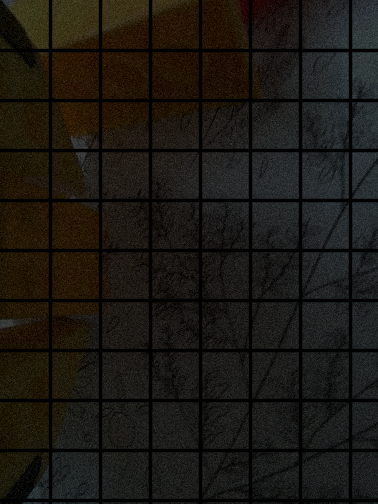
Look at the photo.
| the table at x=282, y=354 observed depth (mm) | 69 |
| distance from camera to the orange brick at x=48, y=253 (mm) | 73 |
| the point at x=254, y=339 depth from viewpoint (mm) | 71 |
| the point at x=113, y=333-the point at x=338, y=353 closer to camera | point at x=338, y=353 |
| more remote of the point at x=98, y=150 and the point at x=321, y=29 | point at x=98, y=150 |
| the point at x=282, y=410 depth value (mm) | 67 |
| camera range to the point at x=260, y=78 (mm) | 80 |
